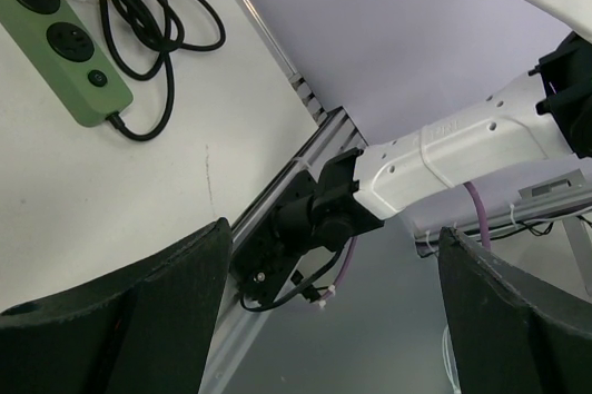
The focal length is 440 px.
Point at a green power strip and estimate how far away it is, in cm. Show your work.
Location: (39, 20)
Edges: (29, 59), (80, 21)
Apparent size = √((80 − 29)² + (59 − 21)²) = 64 px
True size ≈ 5.5 cm
Distance from the camera = focal length × true size / apparent size = 440 × 5.5 / 64 = 37.8 cm
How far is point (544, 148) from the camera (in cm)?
34.4
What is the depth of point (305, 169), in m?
0.61
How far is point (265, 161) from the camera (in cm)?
56.8
